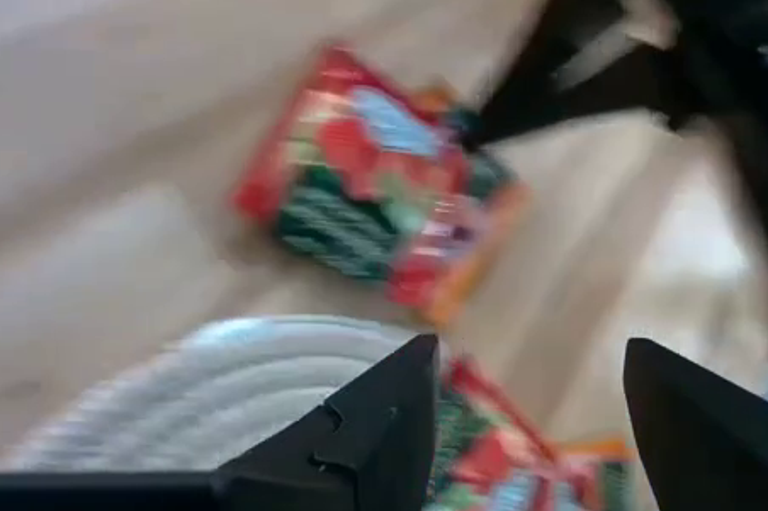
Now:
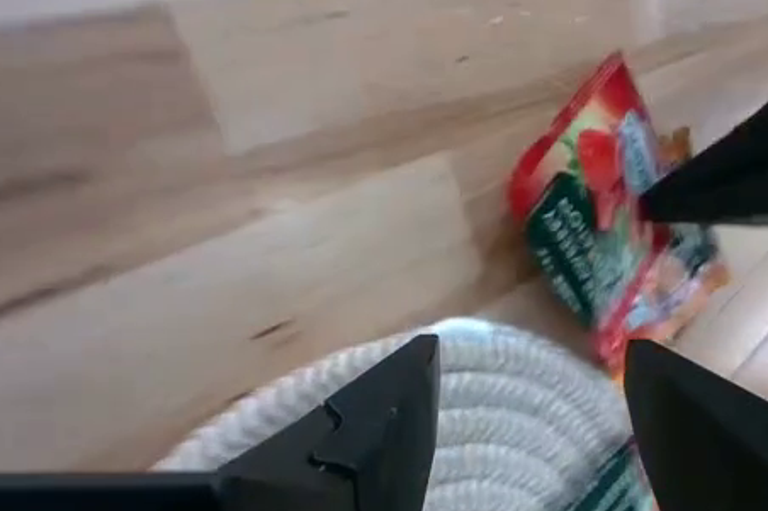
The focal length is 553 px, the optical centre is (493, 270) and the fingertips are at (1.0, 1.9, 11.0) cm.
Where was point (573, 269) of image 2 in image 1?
[345, 243]
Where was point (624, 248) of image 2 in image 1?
[403, 207]
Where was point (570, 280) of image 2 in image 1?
[344, 254]
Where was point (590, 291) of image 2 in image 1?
[371, 256]
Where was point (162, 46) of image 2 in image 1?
out of view
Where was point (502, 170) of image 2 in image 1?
[229, 180]
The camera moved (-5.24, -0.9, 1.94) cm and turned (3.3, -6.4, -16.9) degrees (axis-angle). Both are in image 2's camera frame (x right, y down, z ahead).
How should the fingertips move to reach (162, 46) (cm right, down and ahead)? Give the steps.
Match in image 1: out of view, so can't triangulate
Depth ~ 10.2 cm
Right of the camera = (x - centre x) * depth / focal length = (162 - 493) * 10.2 / 553 = -6.1 cm
Down from the camera = (y - centre y) * depth / focal length = (46 - 270) * 10.2 / 553 = -4.1 cm
Offset = (right, down, depth) - fingertips = (-6.1, -4.1, 10.2) - (1.0, 1.9, 11.0) = (-7.1, -6.0, -0.8) cm
If I closed now, would that point be between the fingertips? no
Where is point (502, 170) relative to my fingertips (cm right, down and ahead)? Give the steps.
Match in image 1: (229, 180)
Lens distortion: small
Without the rotation = (229, 180) rotated by (-3.3, 6.4, 16.9) degrees = (333, 155)
Parallax in x = 333 - 502 = -169 px
Pixels from centre = 333 - 493 = -160 px
Depth = (focal length * move right - pixels from centre * move ahead) / parallax = (553 * (-5.24) - (-160) * 1.94) / (-169) = (-2897.72 - (-310.4)) / (-169) = -2587.32 / (-169) = 15.3 cm
Right of the camera = (x - centre x) * depth / focal length = (502 - 493) * 15.3 / 553 = 0.2 cm
Down from the camera = (y - centre y) * depth / focal length = (170 - 270) * 15.3 / 553 = -2.8 cm
Offset = (right, down, depth) - fingertips = (0.2, -2.8, 15.3) - (1.0, 1.9, 11.0) = (-0.8, -4.7, 4.3) cm
If I closed now, would that point be between the fingertips? no
